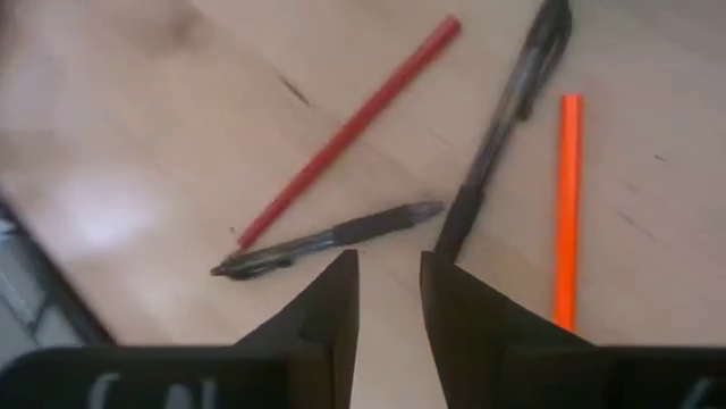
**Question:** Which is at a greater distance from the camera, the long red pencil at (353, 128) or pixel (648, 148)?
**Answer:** I'd go with the long red pencil at (353, 128).

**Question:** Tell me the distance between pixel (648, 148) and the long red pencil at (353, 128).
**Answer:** Roughly 120 mm.

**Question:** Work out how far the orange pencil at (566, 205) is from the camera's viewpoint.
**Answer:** Roughly 143 mm from the viewpoint.

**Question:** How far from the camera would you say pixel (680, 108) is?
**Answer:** Close to 129 mm.

